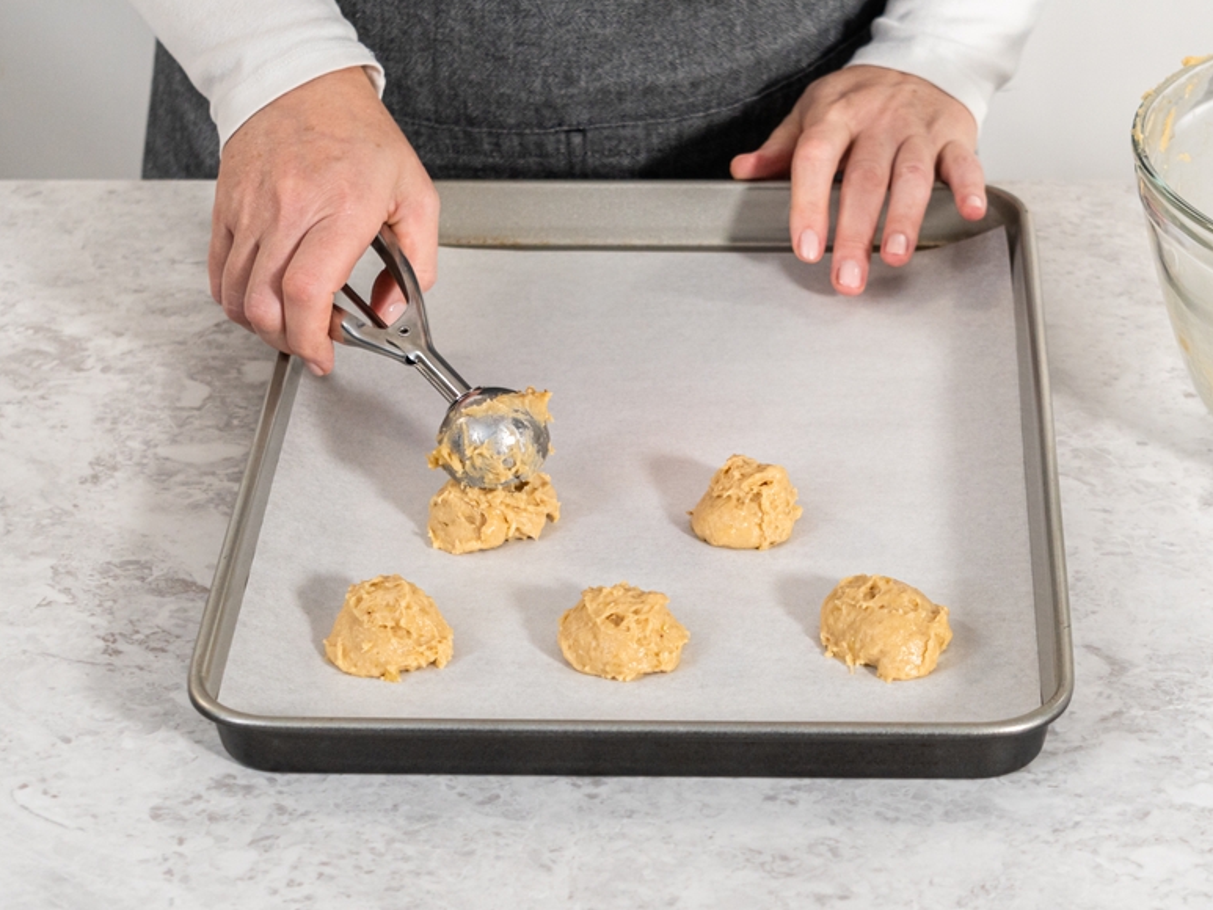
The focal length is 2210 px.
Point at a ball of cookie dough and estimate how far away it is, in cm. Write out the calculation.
Location: (884, 626)
Edge pixels: (823, 609), (948, 645)
Span in the image = sqrt((948 - 823)**2 + (645 - 609)**2) = 130 px
Actual span ~ 5.0 cm
Distance = focal length * actual span / span in the image = 2210 * 5.0 / 130 = 85.0 cm
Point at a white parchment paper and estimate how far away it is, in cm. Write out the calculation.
Location: (647, 463)
Edge pixels: (258, 545), (1017, 444)
Span in the image = sqrt((1017 - 258)**2 + (545 - 444)**2) = 766 px
Actual span ~ 33.0 cm
Distance = focal length * actual span / span in the image = 2210 * 33.0 / 766 = 95.2 cm
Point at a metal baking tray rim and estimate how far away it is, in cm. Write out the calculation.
Location: (614, 733)
Edge pixels: (193, 651), (1053, 488)
Span in the image = sqrt((1053 - 193)**2 + (651 - 488)**2) = 875 px
Actual span ~ 32.5 cm
Distance = focal length * actual span / span in the image = 2210 * 32.5 / 875 = 82.1 cm
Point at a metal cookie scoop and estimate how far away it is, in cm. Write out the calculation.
Location: (471, 411)
Edge pixels: (349, 286), (528, 477)
Span in the image = sqrt((528 - 349)**2 + (477 - 286)**2) = 262 px
Actual span ~ 11.1 cm
Distance = focal length * actual span / span in the image = 2210 * 11.1 / 262 = 93.6 cm
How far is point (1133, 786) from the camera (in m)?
0.815
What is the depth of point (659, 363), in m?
1.026
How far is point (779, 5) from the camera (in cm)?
116.0
